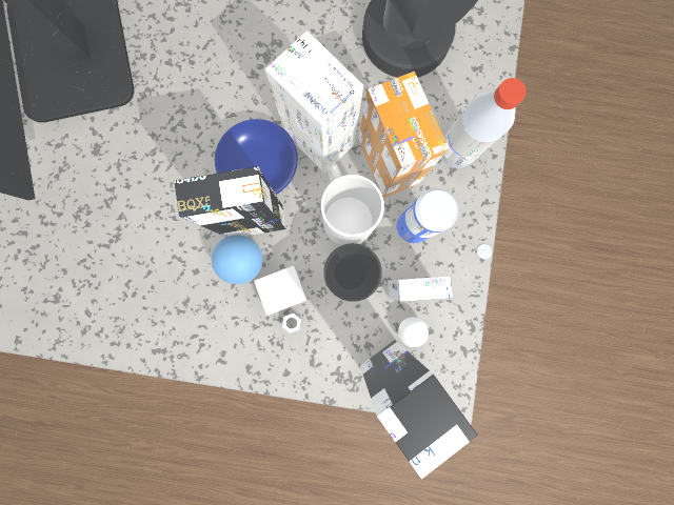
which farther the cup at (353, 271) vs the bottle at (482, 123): The cup
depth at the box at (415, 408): 337 mm
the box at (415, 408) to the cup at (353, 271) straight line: 251 mm
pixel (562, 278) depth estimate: 1299 mm
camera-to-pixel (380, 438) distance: 1243 mm
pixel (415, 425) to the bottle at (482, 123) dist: 349 mm
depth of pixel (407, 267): 560 mm
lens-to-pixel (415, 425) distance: 336 mm
